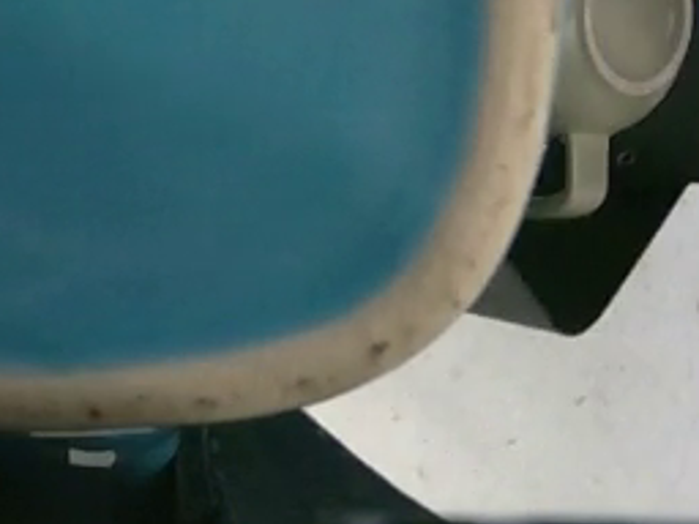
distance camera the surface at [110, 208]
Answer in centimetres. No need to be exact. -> 8 centimeters.
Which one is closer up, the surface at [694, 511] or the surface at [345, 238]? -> The surface at [345, 238] is the nearer one.
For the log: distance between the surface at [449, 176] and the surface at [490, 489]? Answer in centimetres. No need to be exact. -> It's about 32 centimeters.
